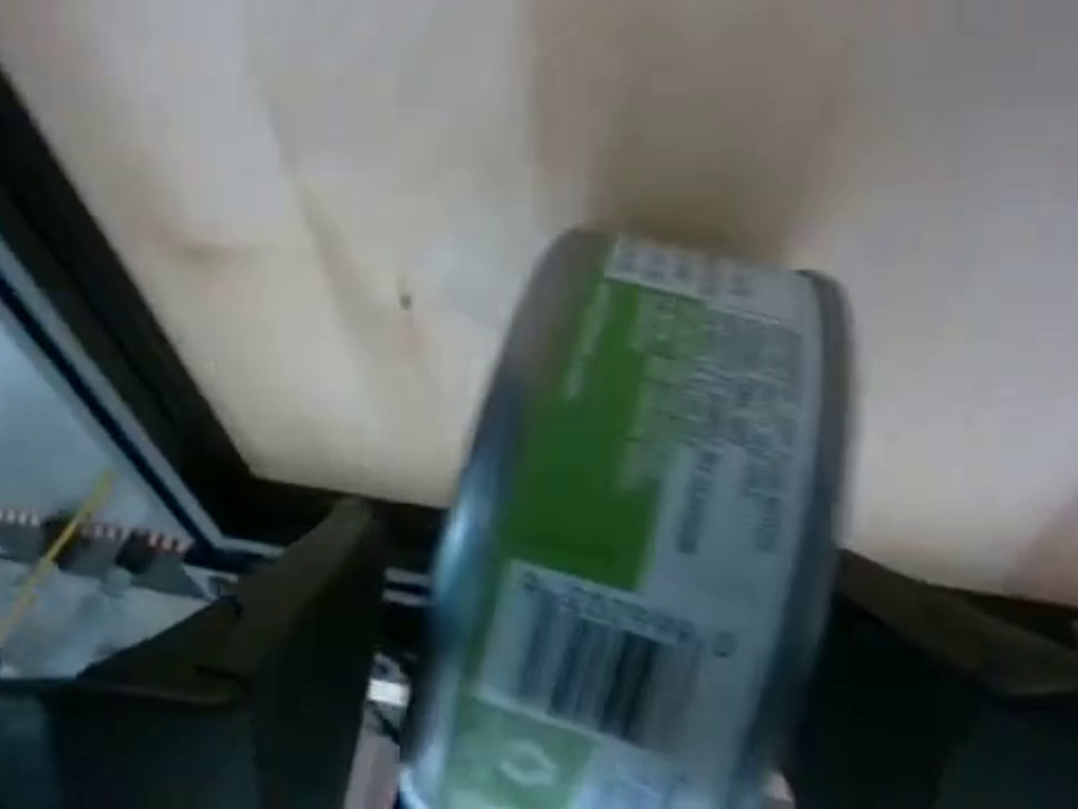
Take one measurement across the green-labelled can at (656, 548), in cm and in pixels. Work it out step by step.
Physical span ≈ 3.7 cm
Edge pixels: (452, 512), (833, 579)
Apparent span = √((833 − 452)² + (579 − 512)²) = 387 px
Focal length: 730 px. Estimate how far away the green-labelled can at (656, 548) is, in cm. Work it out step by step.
Distance = focal length × physical span / apparent span = 730 × 3.7 / 387 = 7.0 cm
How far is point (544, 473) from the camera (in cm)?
7.1
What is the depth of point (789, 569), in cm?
6.7
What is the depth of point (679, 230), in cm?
11.3
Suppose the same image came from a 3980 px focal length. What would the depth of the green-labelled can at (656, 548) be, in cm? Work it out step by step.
Distance = focal length × physical span / apparent span = 3980 × 3.7 / 387 = 38.1 cm
